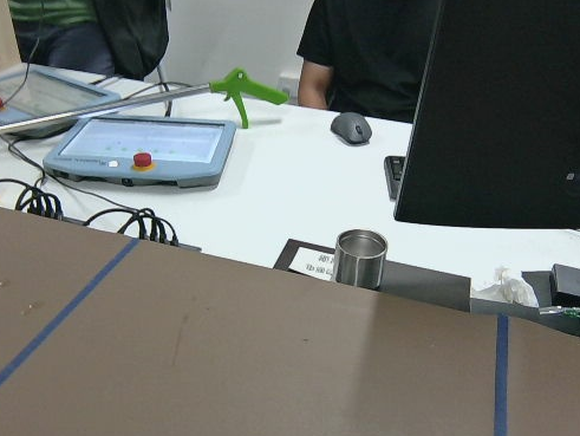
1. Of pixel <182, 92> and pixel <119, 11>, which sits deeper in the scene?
Pixel <119, 11>.
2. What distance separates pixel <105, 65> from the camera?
About 155.9 centimetres.
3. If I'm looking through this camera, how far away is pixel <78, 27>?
About 150.0 centimetres.
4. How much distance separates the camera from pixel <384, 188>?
About 93.3 centimetres.
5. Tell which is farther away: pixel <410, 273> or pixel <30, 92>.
Pixel <30, 92>.
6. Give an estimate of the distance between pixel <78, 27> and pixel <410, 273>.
About 126.7 centimetres.
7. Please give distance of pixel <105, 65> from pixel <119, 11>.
About 15.7 centimetres.
